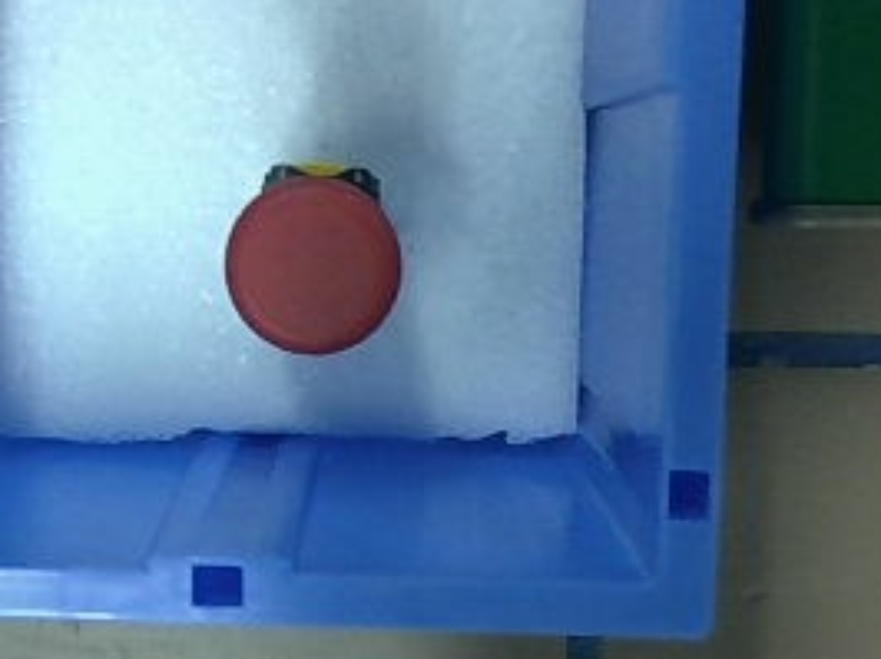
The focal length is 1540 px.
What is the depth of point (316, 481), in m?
0.381
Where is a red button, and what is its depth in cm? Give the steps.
Location: (312, 250)
Edge pixels: (312, 177), (312, 352)
Span in the image = 352 - 177 = 175 px
True span ≈ 3.7 cm
Depth = focal length × true span / span in the image = 1540 × 3.7 / 175 = 32.6 cm
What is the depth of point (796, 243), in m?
0.437
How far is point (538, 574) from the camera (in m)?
0.319
